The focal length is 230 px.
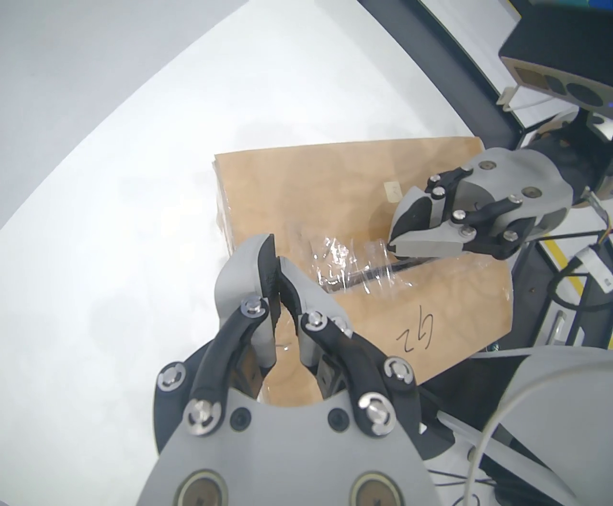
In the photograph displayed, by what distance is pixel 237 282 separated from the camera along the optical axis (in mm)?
102

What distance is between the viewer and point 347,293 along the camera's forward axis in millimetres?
191

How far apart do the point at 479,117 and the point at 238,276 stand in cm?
110.8

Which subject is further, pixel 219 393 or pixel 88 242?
pixel 88 242

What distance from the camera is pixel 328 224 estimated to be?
0.627 feet

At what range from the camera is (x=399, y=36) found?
70.9 cm

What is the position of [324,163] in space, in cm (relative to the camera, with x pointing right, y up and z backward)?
(2.7, 8.0, -19.6)

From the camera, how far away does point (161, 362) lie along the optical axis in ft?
0.985

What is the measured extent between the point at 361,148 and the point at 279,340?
0.596 ft

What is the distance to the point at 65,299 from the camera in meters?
0.269

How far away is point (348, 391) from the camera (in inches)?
2.46

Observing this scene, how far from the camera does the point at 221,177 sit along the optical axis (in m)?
0.170

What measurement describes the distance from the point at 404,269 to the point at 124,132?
0.387 meters

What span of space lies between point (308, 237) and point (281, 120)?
0.271 metres

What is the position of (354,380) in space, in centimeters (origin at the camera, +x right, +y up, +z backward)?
(1.7, -3.4, -6.3)

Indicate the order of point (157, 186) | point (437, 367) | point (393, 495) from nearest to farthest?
point (393, 495) < point (437, 367) < point (157, 186)

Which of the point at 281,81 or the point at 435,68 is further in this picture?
the point at 435,68

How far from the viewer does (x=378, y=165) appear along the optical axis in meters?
0.212

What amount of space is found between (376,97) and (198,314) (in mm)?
488

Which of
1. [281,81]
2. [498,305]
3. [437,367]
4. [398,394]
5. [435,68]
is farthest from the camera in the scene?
[435,68]

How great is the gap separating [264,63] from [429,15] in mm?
824

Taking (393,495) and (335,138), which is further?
(335,138)

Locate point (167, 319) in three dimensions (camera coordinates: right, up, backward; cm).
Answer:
(-16.9, -8.5, -30.5)
